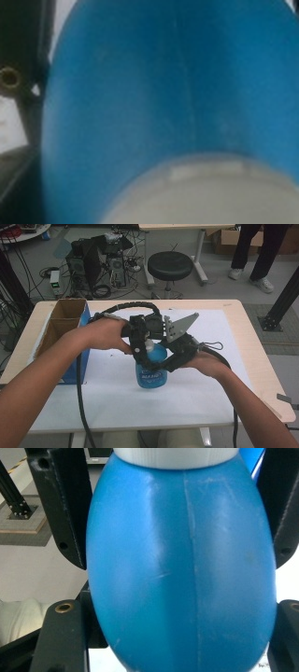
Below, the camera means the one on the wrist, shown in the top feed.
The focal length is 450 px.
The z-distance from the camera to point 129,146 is seven centimetres.
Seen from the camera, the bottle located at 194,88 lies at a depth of seven centimetres.
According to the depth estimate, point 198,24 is eight centimetres from the camera.
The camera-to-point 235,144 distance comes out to seven centimetres.
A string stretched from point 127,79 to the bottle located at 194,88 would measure one centimetre.
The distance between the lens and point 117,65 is eight centimetres.
